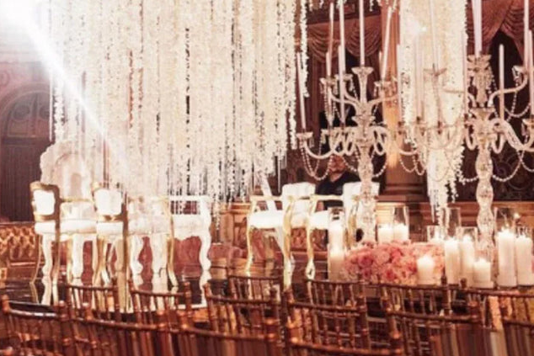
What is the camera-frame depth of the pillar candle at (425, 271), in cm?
664.8
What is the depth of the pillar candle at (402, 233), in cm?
755.5
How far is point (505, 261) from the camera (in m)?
6.195
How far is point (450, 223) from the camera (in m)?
6.527
